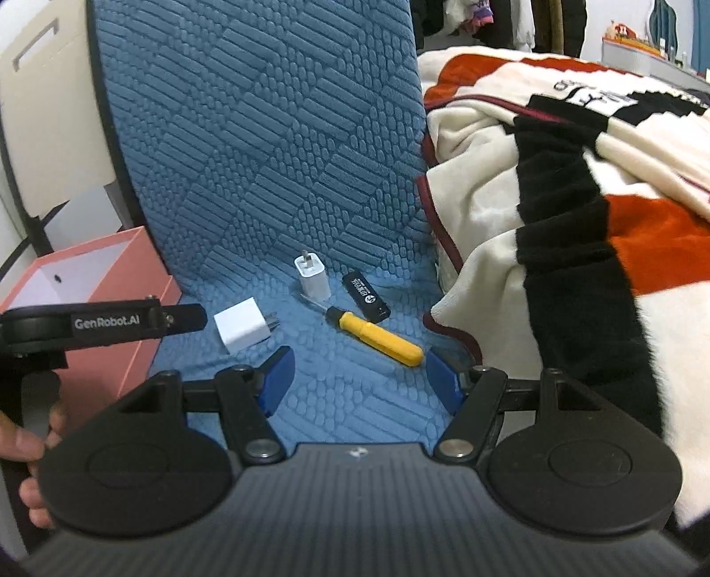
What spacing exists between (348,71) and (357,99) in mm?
32

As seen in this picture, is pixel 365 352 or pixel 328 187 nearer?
pixel 365 352

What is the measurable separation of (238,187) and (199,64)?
0.153 metres

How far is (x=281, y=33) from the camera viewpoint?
261 millimetres

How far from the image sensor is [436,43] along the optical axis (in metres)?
1.226

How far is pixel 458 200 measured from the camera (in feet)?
0.901

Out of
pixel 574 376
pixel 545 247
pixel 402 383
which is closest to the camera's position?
pixel 574 376

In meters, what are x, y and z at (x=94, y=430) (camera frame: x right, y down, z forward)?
(-0.057, 0.034, 0.049)

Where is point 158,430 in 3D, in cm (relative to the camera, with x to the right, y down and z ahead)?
(-4.2, 3.3, 5.5)

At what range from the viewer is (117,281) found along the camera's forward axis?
0.298 metres

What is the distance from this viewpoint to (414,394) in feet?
0.920

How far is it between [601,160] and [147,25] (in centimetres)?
46.3

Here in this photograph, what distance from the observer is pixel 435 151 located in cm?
33.1

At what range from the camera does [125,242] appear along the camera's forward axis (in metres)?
0.363

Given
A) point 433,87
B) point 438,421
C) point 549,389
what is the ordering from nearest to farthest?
point 549,389 → point 438,421 → point 433,87

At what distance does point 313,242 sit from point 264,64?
8.47 inches

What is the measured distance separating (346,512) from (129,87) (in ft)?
1.400

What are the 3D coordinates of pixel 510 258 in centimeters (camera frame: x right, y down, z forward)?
(9.6, -1.0, 19.6)

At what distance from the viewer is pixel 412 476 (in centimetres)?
4.9

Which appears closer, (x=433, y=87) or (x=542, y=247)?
(x=542, y=247)

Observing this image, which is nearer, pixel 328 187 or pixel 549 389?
pixel 549 389

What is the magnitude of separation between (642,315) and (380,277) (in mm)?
311

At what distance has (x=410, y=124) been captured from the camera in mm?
315
